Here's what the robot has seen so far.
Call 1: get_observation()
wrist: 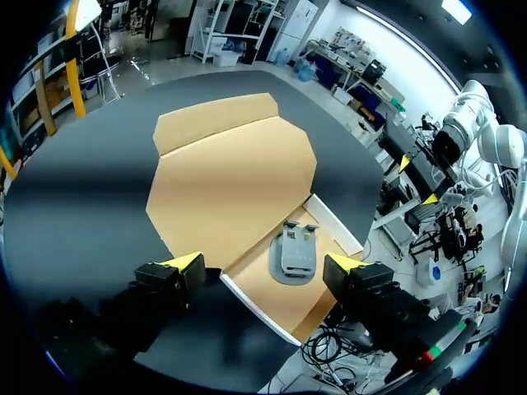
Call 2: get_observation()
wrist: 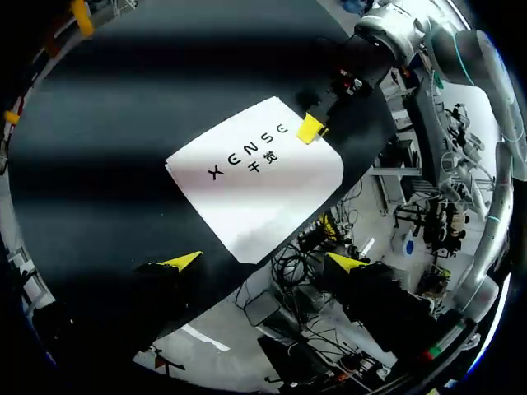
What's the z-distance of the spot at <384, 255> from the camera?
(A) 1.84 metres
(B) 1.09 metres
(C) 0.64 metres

A

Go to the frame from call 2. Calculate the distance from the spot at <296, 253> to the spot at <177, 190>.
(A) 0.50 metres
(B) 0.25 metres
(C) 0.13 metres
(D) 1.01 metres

D

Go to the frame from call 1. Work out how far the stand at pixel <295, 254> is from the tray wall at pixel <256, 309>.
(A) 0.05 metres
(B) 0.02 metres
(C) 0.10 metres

C

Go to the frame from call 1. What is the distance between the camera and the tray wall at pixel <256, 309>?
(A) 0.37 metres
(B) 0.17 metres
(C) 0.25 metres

B

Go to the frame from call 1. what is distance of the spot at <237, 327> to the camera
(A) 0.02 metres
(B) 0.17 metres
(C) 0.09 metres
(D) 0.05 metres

B

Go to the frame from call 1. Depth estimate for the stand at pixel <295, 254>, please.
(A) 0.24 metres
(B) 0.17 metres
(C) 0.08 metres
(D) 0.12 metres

A

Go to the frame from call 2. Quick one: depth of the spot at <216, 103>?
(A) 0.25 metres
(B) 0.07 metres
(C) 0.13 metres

A

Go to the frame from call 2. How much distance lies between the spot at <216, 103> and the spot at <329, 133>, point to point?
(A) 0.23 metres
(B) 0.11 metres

A

